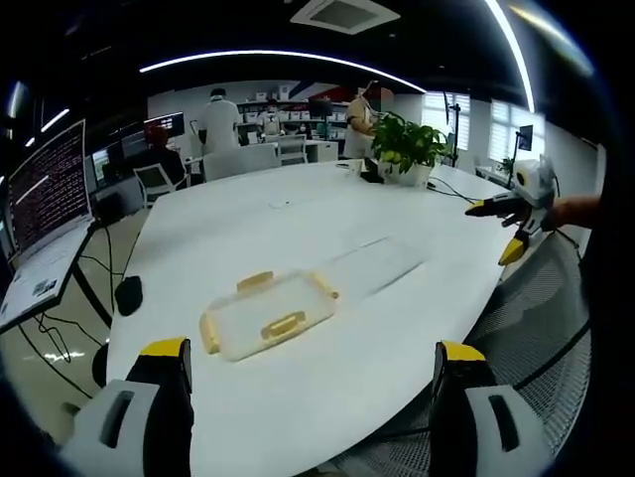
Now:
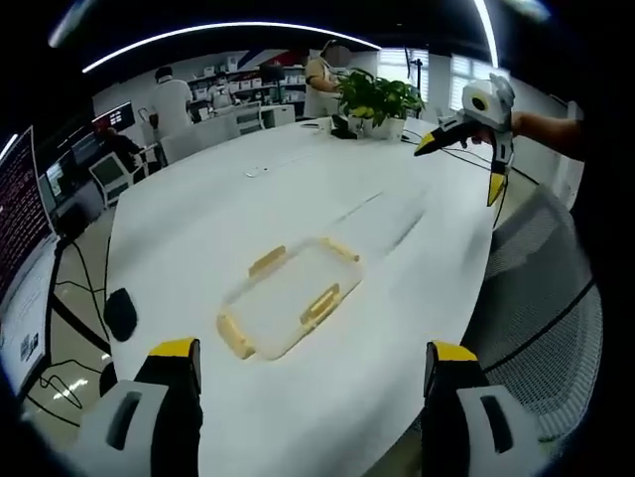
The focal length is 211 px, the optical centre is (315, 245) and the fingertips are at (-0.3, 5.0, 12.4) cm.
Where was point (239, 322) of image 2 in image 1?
[217, 325]
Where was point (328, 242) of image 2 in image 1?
[314, 277]
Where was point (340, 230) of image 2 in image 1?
[330, 268]
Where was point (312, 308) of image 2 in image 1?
[272, 326]
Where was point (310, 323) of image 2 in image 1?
[270, 339]
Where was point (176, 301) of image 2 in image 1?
[176, 297]
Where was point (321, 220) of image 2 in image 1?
[319, 255]
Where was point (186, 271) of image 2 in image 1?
[191, 276]
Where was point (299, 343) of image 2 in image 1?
[259, 353]
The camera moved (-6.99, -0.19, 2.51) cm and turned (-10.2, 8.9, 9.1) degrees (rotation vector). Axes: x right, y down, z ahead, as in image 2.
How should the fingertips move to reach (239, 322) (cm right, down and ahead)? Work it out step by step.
Match in image 1: (217, 325)
Lens distortion: too large to triangulate
Estimated depth ≈ 23.1 cm
Right of the camera ≈ -9.1 cm
Down from the camera ≈ 9.2 cm
Offset = (right, down, depth) - fingertips = (-9.1, 9.2, 23.1) - (-0.3, 5.0, 12.4) = (-8.8, 4.2, 10.7) cm
Would the fingertips close on that exact spot? no
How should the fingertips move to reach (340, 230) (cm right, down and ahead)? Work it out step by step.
Match in image 1: (330, 268)
Lens distortion: small
With the camera's turn undone = (330, 268) rotated by (10.2, -8.9, -9.1) degrees = (298, 230)
Parallax in x = 298 - 340 = -42 px
Pixels from centre = 298 - 315 = -17 px
Depth = (focal length · move right - pixels from centre · move ahead) / parallax = (211 · (-6.99) - (-17) · 2.51) / (-42) = (-1474.89 - (-42.67)) / (-42) = -1432.22 / (-42) = 34.1 cm
Right of the camera ≈ 4.2 cm
Down from the camera ≈ -2.6 cm
Offset = (right, down, depth) - fingertips = (4.2, -2.6, 34.1) - (-0.3, 5.0, 12.4) = (4.5, -7.6, 21.7) cm
Would the fingertips close on that exact spot? no
